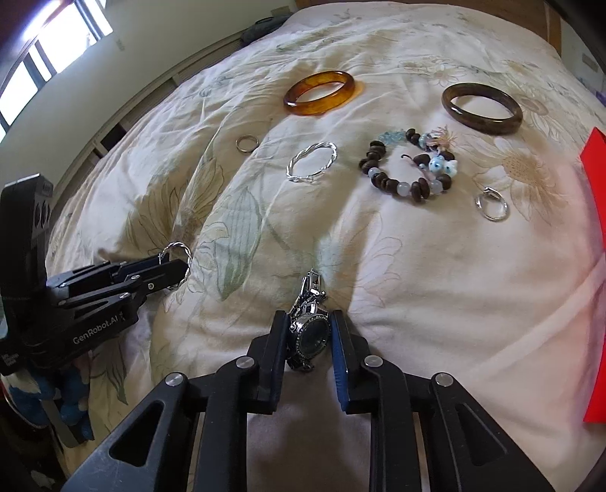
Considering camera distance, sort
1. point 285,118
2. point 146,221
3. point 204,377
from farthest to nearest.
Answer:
point 285,118 → point 146,221 → point 204,377

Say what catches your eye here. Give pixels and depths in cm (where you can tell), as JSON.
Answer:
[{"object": "silver watch", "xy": [311, 333], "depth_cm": 10.1}, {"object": "amber bangle", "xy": [320, 93]}, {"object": "dark bangle", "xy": [481, 110]}, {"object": "beaded bracelet", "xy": [411, 167]}]

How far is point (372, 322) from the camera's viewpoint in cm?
9.4

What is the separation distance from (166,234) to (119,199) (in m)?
0.12

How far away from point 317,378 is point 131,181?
0.936 ft

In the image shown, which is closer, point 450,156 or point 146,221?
point 450,156

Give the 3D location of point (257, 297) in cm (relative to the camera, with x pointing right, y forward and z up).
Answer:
(-2.6, 11.8, -2.0)

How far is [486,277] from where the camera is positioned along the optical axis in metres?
0.09

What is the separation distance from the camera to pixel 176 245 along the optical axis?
6.36 inches

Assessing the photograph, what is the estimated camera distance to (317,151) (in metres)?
0.15

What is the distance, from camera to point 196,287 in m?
0.13

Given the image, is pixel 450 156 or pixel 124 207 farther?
pixel 124 207

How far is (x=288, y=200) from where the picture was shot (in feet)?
0.46

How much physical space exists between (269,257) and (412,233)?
0.247ft

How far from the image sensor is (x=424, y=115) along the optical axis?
0.480 feet

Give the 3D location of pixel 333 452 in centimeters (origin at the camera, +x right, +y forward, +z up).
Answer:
(1.1, 7.7, -8.7)

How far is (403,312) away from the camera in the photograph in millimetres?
93

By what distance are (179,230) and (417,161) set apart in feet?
0.58
